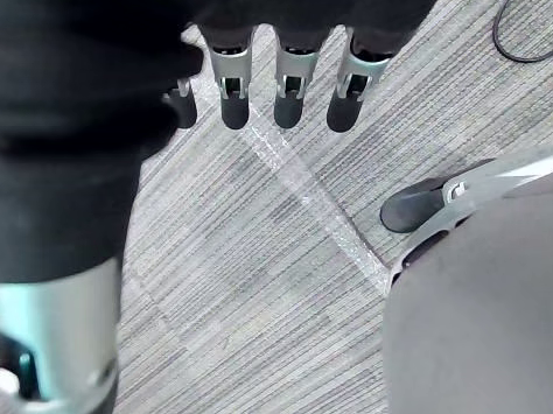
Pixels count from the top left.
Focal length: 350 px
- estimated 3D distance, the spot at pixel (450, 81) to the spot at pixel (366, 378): 500 millimeters
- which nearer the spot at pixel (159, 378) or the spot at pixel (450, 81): the spot at pixel (450, 81)
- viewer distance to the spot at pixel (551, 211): 205 millimeters
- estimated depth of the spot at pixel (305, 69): 147 millimeters
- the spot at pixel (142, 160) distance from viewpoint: 60 millimeters
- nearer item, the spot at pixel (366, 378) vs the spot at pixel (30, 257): the spot at pixel (30, 257)
